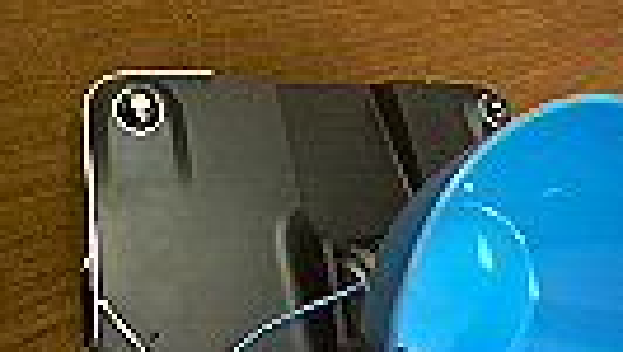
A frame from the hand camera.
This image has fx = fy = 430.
How far would I have to move to get from the spot at pixel column 11, row 222 to the blue bowl at column 564, row 246 in a straight line (centimeters)? 60.5 cm
Do you think the spot at pixel column 166, row 157 or the blue bowl at column 564, row 246 is closer to the camera? The blue bowl at column 564, row 246
Compare the depth of the spot at pixel column 81, row 119 and the spot at pixel column 559, row 321. Which is farther? The spot at pixel column 81, row 119
Which is the closer of the two, the spot at pixel column 217, row 138 or the spot at pixel column 466, row 344? The spot at pixel column 466, row 344
Tell me how far into the scene the spot at pixel column 292, row 171 sits, measured from the camera. Answer in centimeters. 51.8 cm
How far off is the spot at pixel column 11, row 222 from whoever took this picture (centimeters)? 53.5 cm
